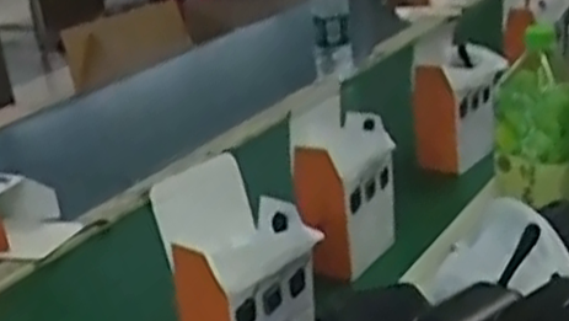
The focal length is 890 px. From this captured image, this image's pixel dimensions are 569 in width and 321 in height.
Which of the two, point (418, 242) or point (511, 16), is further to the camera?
point (511, 16)

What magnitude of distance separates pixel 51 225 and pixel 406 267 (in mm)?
474

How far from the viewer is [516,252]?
732 millimetres

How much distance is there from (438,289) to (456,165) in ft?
1.362

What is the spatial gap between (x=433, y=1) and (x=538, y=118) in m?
1.532

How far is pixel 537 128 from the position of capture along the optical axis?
0.956m

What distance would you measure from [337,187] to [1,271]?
0.395 m

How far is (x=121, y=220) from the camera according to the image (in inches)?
44.39

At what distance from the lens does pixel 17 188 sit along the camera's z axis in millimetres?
1126

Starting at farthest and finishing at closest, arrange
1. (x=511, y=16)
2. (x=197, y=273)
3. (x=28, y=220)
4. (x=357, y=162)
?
(x=511, y=16), (x=28, y=220), (x=357, y=162), (x=197, y=273)

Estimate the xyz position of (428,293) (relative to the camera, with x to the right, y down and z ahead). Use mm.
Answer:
(127, 118, 792)

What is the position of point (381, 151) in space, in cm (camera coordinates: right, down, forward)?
(10.4, -0.9, 95.4)

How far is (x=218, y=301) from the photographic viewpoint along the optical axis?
2.353 ft

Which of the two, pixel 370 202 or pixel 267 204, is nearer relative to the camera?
pixel 267 204

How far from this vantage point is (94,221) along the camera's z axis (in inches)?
44.62

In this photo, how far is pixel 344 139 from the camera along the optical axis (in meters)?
0.937

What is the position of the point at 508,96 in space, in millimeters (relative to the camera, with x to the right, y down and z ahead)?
(253, -72, 1011)

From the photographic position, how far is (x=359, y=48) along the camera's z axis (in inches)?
68.76

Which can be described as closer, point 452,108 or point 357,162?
point 357,162

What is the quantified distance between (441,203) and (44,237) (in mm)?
496

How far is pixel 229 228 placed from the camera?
0.770m

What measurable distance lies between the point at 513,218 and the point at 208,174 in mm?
297

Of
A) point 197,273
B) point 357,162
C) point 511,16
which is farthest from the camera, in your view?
point 511,16
